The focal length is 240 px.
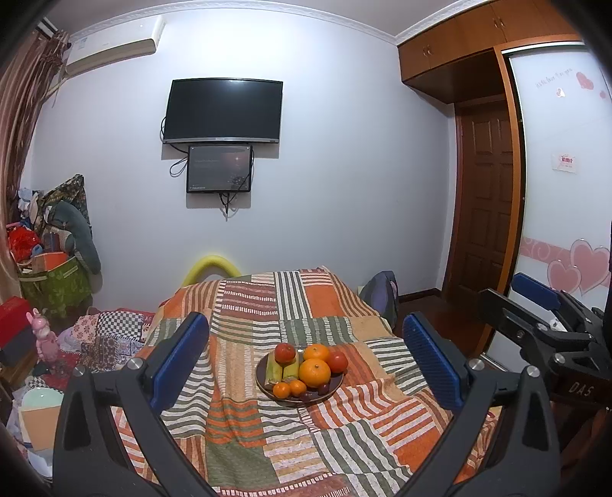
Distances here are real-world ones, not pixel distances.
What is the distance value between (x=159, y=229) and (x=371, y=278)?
5.331 ft

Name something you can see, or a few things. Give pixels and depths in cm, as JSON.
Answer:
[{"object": "patchwork striped cloth", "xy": [245, 428], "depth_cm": 31.5}, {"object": "dark plate", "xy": [260, 381], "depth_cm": 43.2}, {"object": "big orange", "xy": [314, 373], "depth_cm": 42.5}, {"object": "tomato", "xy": [285, 352], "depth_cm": 46.4}]

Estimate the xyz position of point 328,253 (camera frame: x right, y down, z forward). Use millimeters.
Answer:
(151, 46, 1695)

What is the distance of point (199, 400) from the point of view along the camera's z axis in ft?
1.15

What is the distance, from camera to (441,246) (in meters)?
2.12

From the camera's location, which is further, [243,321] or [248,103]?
[248,103]

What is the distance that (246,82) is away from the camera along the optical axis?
3.832 feet

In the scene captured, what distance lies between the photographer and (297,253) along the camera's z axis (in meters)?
1.62

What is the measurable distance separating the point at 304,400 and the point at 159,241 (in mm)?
1342

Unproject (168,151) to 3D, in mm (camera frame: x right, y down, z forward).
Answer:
(-854, -587, 1184)

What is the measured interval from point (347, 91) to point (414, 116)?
67.5 cm

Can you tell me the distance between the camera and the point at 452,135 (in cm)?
182.7

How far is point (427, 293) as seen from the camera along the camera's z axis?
219.4cm

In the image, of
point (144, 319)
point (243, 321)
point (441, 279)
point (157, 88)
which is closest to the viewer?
point (243, 321)

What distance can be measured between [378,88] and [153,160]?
1.74 metres

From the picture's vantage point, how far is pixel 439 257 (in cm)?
214.5

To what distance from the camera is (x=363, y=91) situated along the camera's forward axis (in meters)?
1.49

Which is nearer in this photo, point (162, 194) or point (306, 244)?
point (162, 194)
